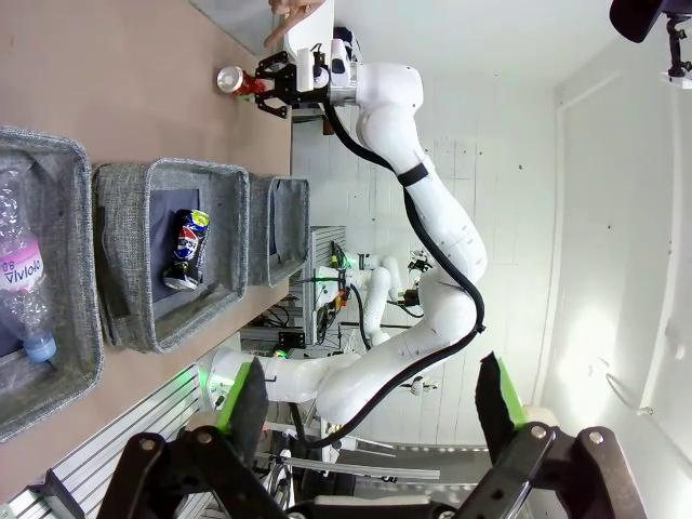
point <293, 157> vs point <335, 17> nearer: Point <335, 17>
far object point <493, 177> vs point <581, 396>: Point <493, 177>
distance camera to point <422, 390>: 11.4 feet
distance point <74, 443> to point <335, 17>: 8.8 feet
measured depth of point <74, 443>: 1.1 feet
point <176, 218> z-depth: 1.8 feet
point <493, 177> to point <581, 396> straight line: 6.5 feet
